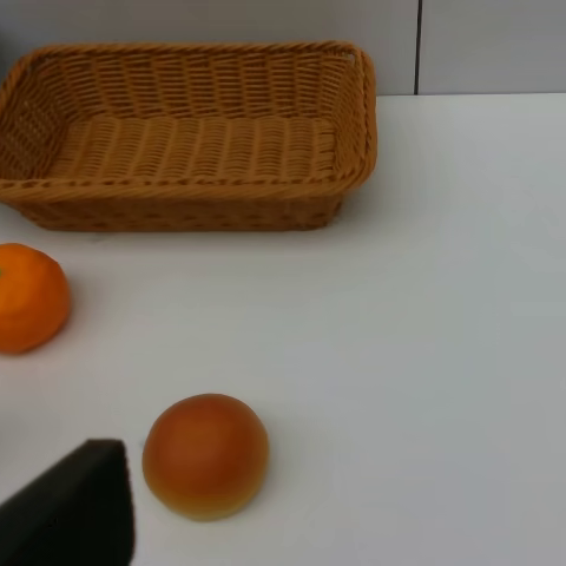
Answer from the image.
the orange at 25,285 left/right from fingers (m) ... left by 0.213
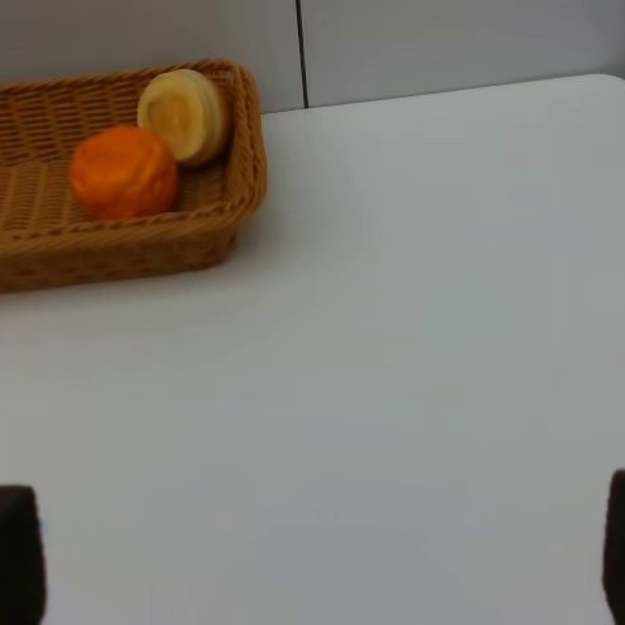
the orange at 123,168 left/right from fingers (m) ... left by 0.119
